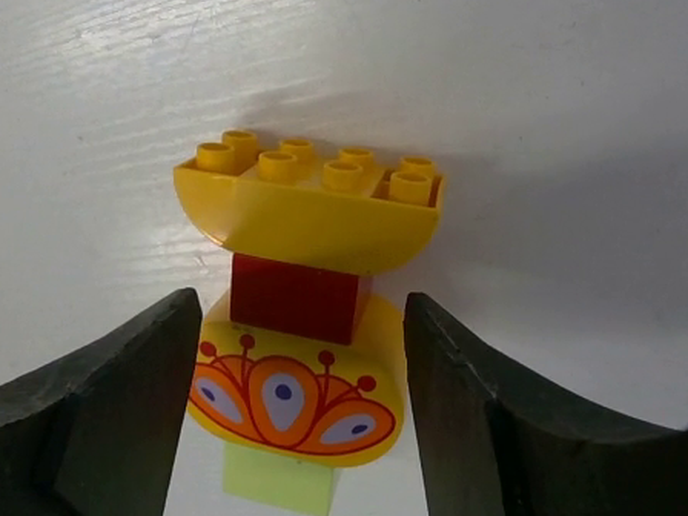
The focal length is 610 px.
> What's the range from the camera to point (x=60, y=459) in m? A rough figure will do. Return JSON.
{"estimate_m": 0.08}
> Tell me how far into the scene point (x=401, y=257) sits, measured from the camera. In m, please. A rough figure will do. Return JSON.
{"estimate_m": 0.13}
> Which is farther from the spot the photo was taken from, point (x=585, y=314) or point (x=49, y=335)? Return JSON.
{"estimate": "point (x=49, y=335)"}
